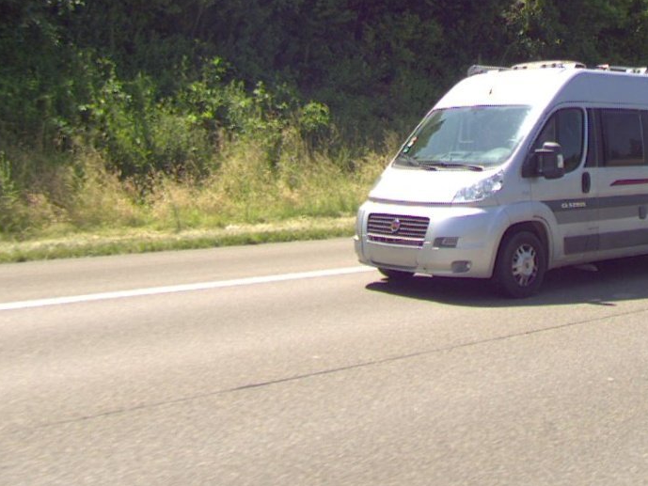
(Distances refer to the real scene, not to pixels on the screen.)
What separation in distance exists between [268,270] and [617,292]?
408 cm

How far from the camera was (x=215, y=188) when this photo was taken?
732 inches

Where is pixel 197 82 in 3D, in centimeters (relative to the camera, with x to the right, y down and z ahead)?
(-283, -347, 2081)

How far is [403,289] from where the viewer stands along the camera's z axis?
32.4 feet

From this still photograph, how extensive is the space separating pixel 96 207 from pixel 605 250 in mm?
8984

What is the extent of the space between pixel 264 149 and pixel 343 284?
10.6 metres

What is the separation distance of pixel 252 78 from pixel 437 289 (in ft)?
46.5

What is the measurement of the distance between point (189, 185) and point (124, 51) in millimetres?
5101

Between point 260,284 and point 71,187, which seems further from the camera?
point 71,187

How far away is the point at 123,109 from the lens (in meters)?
18.8

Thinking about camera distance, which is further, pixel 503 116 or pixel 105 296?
pixel 503 116

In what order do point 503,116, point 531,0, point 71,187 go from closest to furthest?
point 503,116 < point 71,187 < point 531,0

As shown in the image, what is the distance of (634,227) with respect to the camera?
10.7 m

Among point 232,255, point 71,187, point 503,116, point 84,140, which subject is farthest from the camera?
point 84,140

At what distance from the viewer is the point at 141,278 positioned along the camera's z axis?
10.7m

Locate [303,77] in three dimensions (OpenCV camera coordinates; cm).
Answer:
(-55, -430, 2496)

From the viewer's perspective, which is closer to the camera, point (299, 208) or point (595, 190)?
point (595, 190)

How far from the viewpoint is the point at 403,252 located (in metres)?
10.3

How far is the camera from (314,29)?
2508 cm

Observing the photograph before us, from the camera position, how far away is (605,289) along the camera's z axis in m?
9.78

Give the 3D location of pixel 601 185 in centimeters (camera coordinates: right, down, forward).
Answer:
(310, -61, 1030)

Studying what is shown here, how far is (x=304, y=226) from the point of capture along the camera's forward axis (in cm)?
1584

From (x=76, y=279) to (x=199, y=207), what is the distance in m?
6.55
